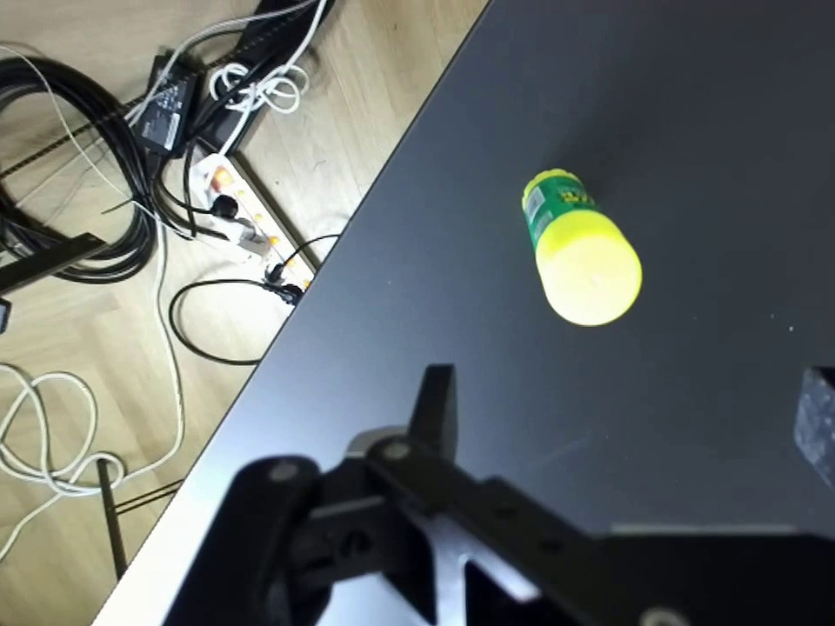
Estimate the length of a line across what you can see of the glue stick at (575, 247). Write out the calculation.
Physical size ~ 2.9 cm
Endpoints: (538, 275), (612, 221)
Size in the image = sqrt((612 - 538)**2 + (275 - 221)**2) = 92 px
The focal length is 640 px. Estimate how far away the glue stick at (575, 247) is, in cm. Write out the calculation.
Distance = focal length * physical size / size in the image = 640 * 2.9 / 92 = 20.2 cm
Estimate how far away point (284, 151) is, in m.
1.012
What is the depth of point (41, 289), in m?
1.084
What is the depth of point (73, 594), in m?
1.335
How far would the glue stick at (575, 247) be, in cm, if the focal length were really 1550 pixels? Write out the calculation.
Distance = focal length * physical size / size in the image = 1550 * 2.9 / 92 = 48.9 cm
